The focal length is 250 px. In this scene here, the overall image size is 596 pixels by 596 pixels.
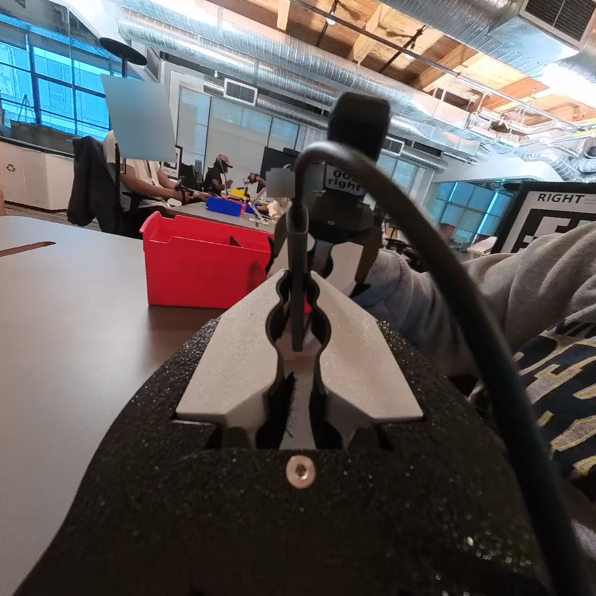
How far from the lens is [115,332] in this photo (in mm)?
277

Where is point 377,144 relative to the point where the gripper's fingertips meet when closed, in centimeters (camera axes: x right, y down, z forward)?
(6.0, -10.2, 3.9)

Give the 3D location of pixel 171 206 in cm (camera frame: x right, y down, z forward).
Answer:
(-90.1, -65.1, 178.2)

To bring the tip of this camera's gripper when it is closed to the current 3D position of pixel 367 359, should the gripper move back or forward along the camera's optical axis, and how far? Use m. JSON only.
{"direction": "back", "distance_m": 0.073}

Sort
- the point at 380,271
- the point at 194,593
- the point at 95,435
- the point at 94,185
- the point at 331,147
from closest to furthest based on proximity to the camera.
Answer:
the point at 194,593
the point at 331,147
the point at 95,435
the point at 380,271
the point at 94,185

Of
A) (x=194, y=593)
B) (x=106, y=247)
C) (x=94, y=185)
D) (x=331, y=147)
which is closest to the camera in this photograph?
(x=194, y=593)

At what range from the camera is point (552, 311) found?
30.6 cm

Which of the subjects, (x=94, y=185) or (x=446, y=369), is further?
(x=94, y=185)

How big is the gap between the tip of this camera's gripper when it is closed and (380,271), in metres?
0.187

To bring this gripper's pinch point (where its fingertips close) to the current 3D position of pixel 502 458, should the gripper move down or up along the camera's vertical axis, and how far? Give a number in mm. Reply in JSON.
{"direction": "down", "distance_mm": 51}

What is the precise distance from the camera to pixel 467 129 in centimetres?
435.3

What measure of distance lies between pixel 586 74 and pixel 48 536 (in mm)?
4206

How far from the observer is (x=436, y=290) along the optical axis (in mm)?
368

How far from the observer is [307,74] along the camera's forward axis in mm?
3991

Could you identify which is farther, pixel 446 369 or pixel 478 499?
pixel 446 369

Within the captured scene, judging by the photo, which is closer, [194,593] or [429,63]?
[194,593]

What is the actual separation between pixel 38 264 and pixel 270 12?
5.461 meters

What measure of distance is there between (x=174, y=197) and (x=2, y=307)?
1.885m

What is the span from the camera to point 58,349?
0.234 metres

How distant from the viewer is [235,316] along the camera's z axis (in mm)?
97

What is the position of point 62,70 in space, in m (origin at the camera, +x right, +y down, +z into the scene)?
(-3.907, -3.778, 4.154)

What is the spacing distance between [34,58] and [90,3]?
1.677 metres

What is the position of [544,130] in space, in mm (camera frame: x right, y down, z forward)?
(3990, -2711, 4040)

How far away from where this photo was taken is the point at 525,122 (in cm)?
429.2

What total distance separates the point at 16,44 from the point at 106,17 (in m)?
1.664

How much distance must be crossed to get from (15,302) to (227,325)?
1.153 feet

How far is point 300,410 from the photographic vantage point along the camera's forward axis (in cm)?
23.7
